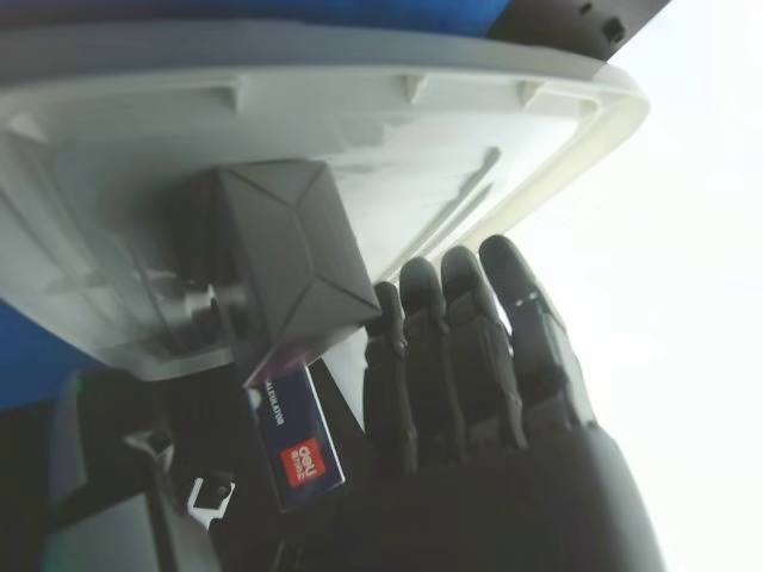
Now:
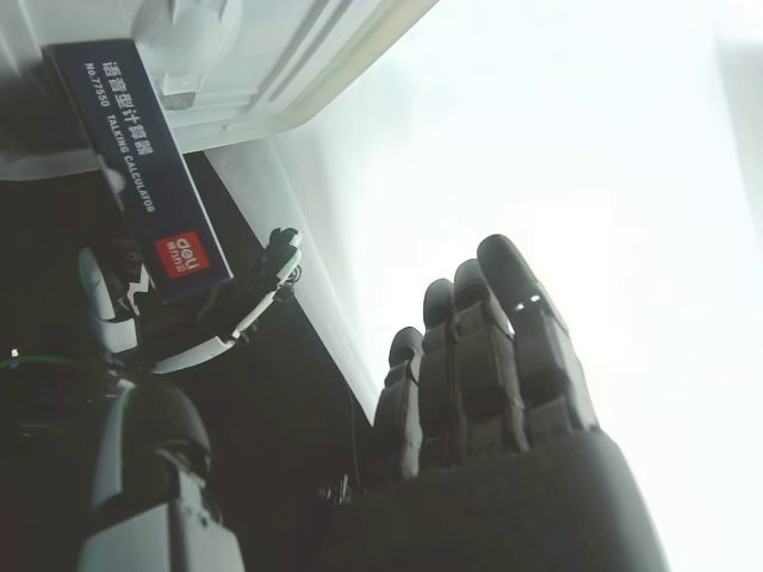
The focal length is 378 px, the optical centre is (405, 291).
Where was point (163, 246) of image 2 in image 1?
[288, 455]
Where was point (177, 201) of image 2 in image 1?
[301, 413]
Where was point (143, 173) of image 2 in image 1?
[278, 391]
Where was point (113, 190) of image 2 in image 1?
[252, 406]
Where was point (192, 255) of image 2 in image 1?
[311, 462]
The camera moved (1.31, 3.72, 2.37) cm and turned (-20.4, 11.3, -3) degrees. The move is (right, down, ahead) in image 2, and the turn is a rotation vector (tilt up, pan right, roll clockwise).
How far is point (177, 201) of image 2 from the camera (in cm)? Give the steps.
Match in image 1: (301, 413)
Lens distortion: small
With the camera's turn undone = (301, 413) rotated by (20.4, -11.3, 3) degrees = (219, 270)
Disparity in y = 270 - 201 = 69 px
Pixels from centre = 270 - 291 = -21 px
Depth = (focal length * move down - pixels from centre * move ahead) / disparity = (378 * 3.72 - (-21) * 2.37) / 69 = (1406.16 - (-49.77)) / 69 = 1455.93 / 69 = 21.1 cm
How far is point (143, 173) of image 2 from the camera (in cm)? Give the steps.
Match in image 1: (278, 391)
Lens distortion: too large to triangulate
Estimated depth ~ 19.3 cm
